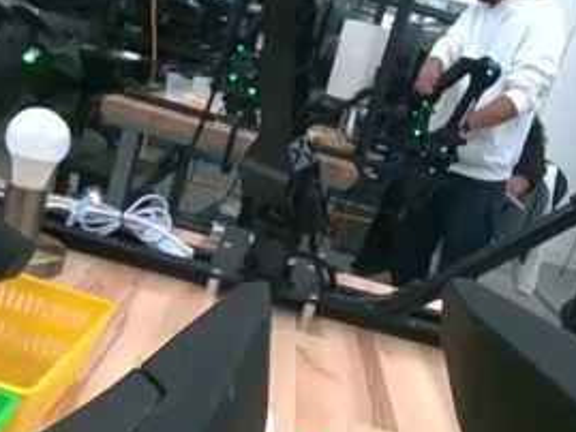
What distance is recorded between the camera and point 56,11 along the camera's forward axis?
44.3 cm

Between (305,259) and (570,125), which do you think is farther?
(570,125)

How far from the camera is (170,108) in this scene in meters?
2.209

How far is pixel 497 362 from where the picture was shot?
0.278 feet

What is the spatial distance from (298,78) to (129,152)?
1672 mm

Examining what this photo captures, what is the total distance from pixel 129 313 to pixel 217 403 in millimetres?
603

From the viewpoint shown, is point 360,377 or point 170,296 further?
point 170,296

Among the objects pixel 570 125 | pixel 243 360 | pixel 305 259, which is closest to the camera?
pixel 243 360

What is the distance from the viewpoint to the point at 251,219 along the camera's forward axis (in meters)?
0.779

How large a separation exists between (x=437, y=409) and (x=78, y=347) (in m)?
0.338

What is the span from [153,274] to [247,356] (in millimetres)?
692

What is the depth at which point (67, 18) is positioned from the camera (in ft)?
1.485

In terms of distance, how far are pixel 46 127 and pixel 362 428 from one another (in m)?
0.395

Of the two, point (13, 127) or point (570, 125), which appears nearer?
point (13, 127)

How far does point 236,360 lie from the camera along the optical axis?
7.7 centimetres

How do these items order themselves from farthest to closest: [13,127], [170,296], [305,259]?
[305,259] > [170,296] > [13,127]

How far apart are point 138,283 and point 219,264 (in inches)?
3.86

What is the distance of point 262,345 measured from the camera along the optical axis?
0.088 metres

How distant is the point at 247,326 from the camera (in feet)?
0.286

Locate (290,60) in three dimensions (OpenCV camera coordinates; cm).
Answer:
(0.2, -14.9, 66.1)

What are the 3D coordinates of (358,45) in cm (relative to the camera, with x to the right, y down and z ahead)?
(24.2, -58.4, 235.7)

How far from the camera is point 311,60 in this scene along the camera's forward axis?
0.676 metres

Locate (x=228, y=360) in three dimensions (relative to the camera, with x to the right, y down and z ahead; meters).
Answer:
(-0.007, 0.016, 0.077)
